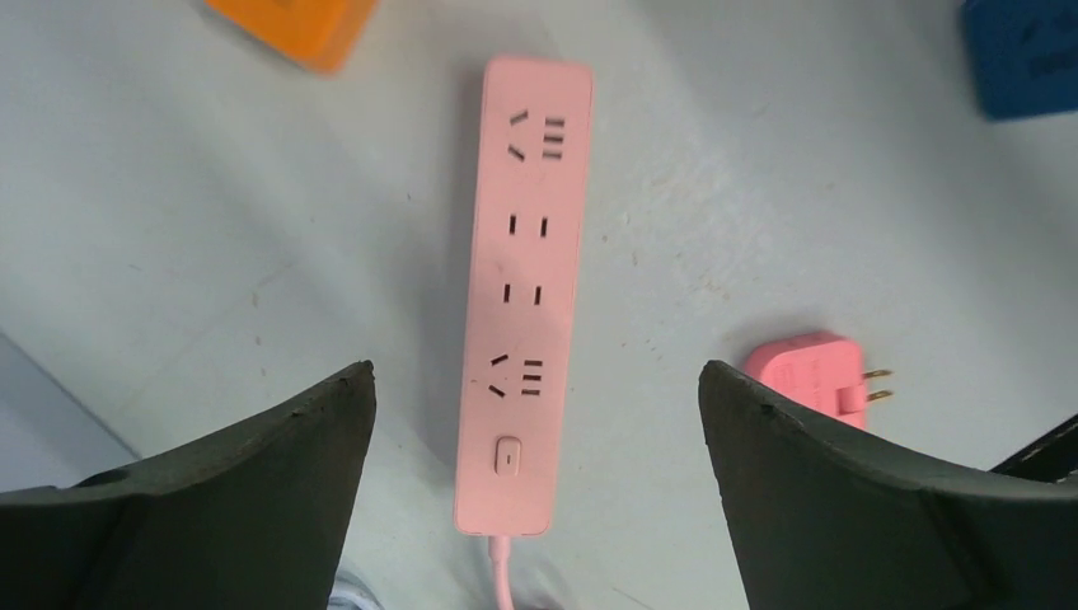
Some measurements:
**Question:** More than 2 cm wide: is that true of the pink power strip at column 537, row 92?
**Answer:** yes

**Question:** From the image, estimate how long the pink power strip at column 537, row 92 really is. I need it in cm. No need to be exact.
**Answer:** 20 cm, roughly.

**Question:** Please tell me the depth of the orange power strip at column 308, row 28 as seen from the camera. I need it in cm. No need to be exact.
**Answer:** It's roughly 20 cm from the lens.

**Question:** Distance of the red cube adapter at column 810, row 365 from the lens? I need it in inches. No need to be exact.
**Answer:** I'd estimate 10 in.

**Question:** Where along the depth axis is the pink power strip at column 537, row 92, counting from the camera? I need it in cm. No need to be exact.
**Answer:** The depth is 21 cm.

